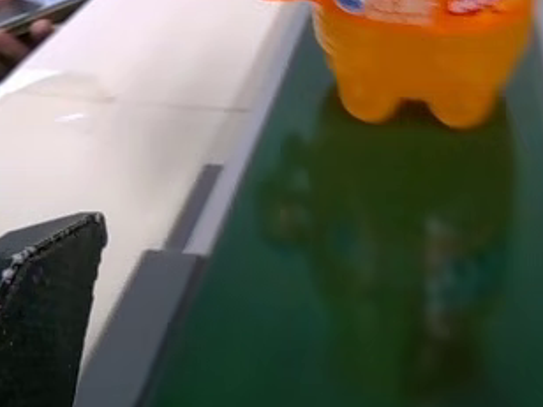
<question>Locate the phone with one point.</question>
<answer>(25, 14)</answer>
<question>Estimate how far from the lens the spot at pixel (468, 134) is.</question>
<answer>approximately 20.7 centimetres</answer>
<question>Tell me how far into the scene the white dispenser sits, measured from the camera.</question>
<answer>I can't find the white dispenser in this picture.</answer>
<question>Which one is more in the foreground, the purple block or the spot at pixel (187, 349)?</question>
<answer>I don't see any purple block in this image.</answer>
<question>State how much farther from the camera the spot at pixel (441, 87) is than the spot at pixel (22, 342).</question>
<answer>approximately 13.4 centimetres</answer>
